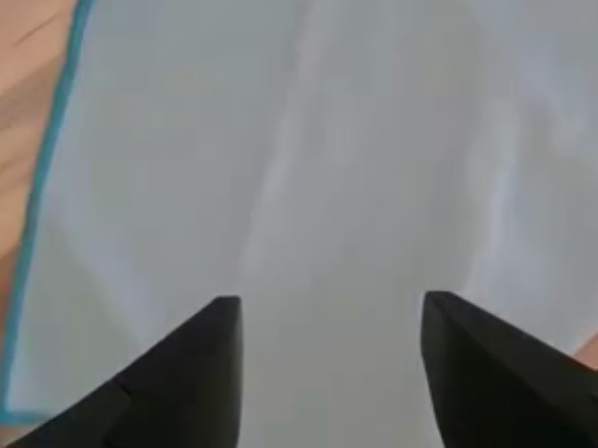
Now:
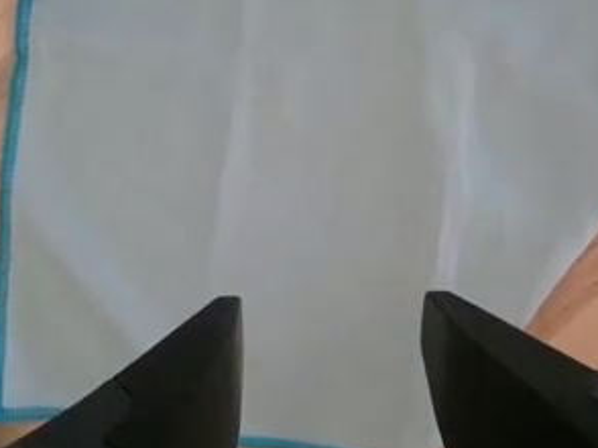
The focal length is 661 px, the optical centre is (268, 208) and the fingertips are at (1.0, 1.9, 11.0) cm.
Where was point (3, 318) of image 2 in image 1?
[16, 316]
